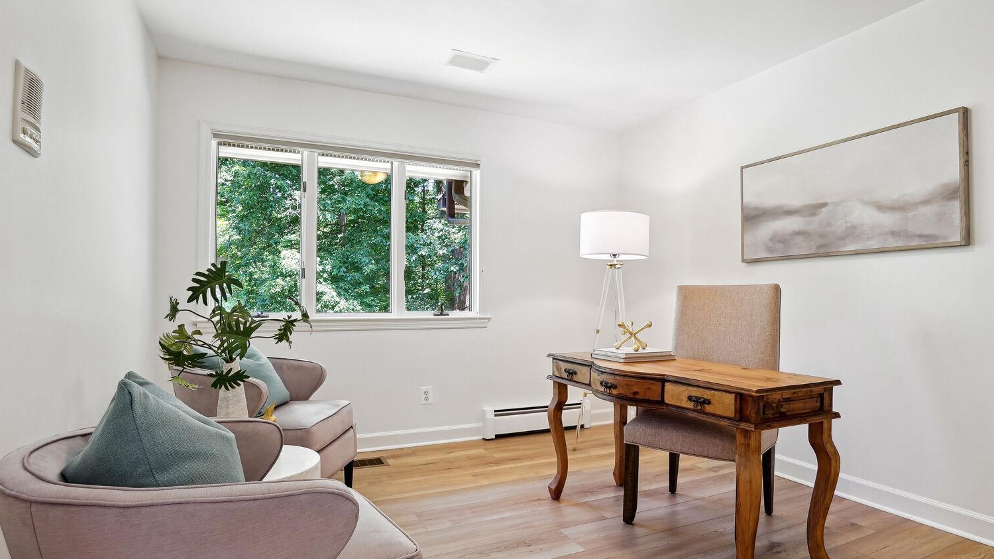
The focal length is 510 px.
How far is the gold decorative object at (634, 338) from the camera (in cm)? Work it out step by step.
Edges: (617, 324), (652, 324)
True size ~ 18.0 cm
Apparent size = 652 - 617 = 35 px
Depth = focal length * true size / apparent size = 510 * 18.0 / 35 = 262.3 cm
